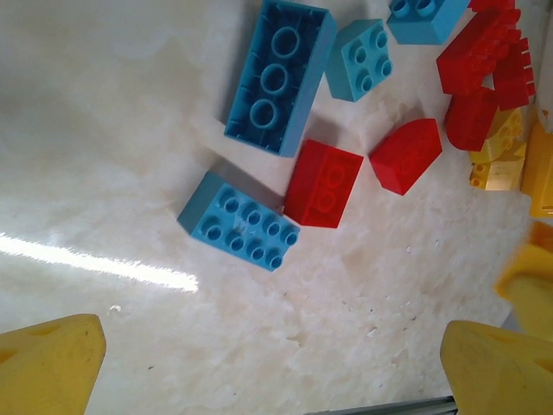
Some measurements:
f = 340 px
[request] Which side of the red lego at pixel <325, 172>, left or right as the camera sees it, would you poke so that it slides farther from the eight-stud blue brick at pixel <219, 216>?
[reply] left
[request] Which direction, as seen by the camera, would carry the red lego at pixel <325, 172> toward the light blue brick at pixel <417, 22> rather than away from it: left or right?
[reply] right
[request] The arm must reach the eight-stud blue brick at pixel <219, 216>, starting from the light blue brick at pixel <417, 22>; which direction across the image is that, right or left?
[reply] left
